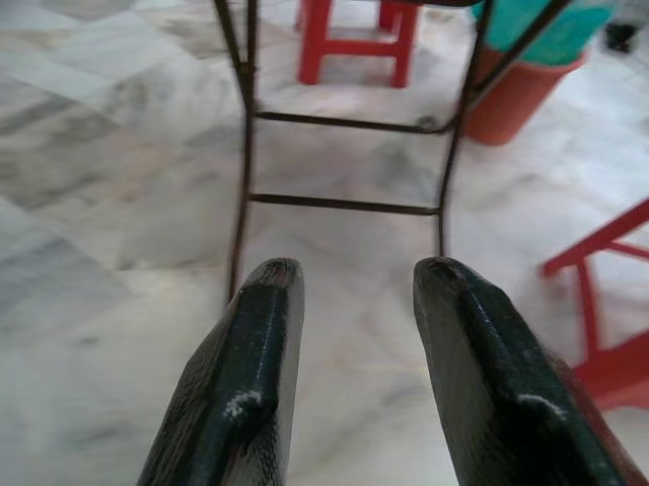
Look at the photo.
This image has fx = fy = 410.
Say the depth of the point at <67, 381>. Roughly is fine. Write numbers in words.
Seventy-six centimetres

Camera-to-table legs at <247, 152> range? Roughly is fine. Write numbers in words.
Seventy-three centimetres

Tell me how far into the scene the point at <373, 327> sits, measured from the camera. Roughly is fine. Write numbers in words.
Eighty-two centimetres

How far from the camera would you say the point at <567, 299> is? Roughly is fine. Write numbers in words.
Eighty-seven centimetres

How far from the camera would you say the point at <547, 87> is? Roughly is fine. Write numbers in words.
Ninety centimetres

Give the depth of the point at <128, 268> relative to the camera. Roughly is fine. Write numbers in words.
Eighty-three centimetres

